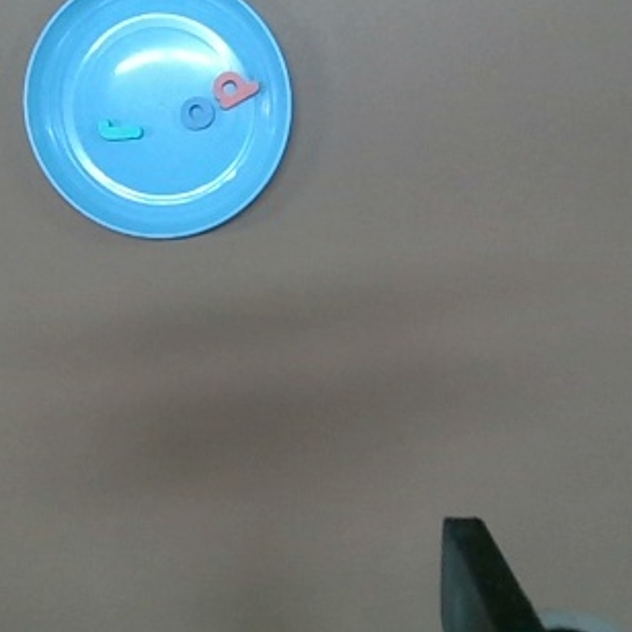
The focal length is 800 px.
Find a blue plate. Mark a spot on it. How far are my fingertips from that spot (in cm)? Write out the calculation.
Where the fingertips would meet: pixel (210, 535), depth: about 16.4 cm
Blue plate: pixel (156, 76), depth: about 59.9 cm
Forward = object depth - fingertip depth = 59.9 - 16.4 = 43.5 cm
Right of the fingertips: about -6.8 cm
Down from the fingertips: about -18.1 cm
Total distance = sqrt(forward^2 + right^2 + down^2) = sqrt(43.5^2 + (-6.8)^2 + (-18.1)^2) = 47.6 cm
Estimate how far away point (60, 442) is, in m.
0.650
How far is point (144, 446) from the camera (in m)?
0.650
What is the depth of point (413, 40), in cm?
60.4
